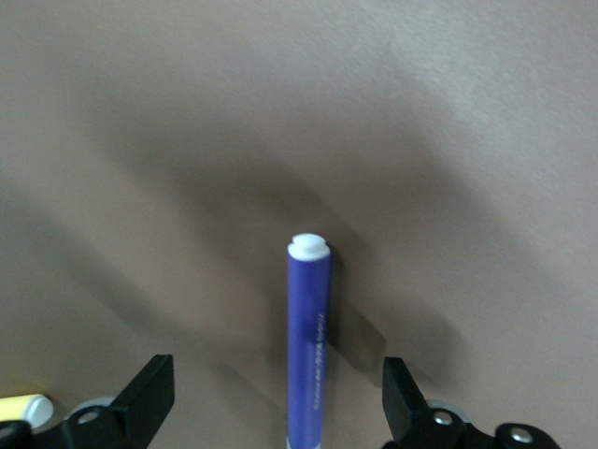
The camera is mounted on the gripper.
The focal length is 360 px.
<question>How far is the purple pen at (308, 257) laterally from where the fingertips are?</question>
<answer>Right 1.3 centimeters</answer>
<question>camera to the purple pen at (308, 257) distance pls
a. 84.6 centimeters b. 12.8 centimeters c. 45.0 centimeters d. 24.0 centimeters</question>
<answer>b</answer>
